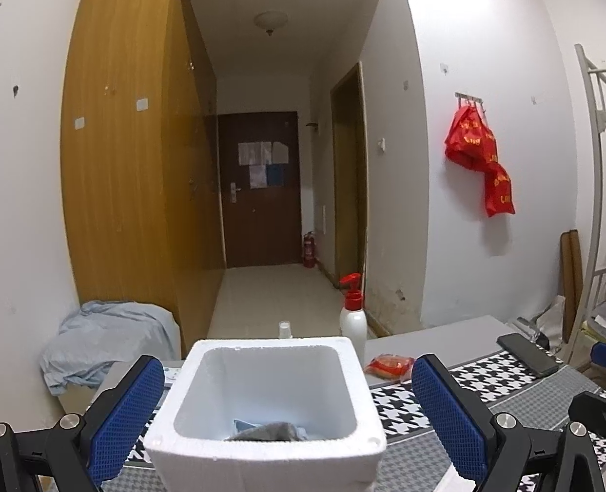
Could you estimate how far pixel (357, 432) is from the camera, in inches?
7.2 in

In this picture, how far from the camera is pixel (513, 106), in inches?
54.2 in

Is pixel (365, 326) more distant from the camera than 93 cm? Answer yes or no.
no

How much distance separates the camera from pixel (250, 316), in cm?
247.3 cm

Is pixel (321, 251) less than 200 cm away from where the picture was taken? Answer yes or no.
no

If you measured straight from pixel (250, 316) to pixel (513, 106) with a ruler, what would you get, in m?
2.547 m

